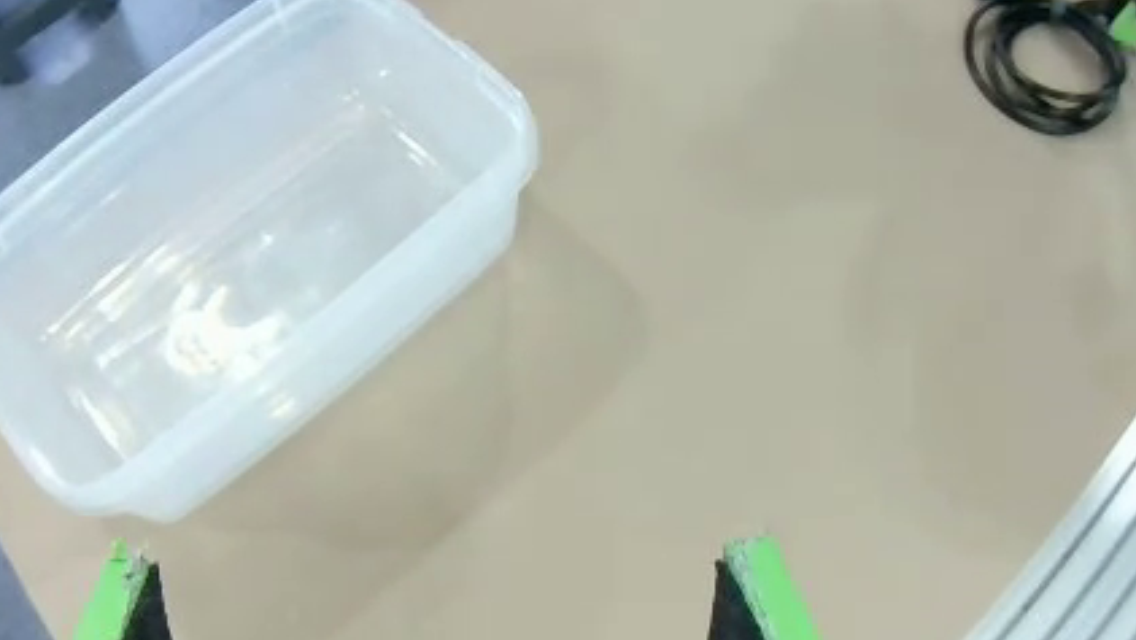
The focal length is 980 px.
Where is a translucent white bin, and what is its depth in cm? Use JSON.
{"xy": [263, 217], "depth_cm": 64.3}
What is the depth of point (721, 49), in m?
0.667
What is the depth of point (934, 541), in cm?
49.7
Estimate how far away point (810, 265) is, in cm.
58.4
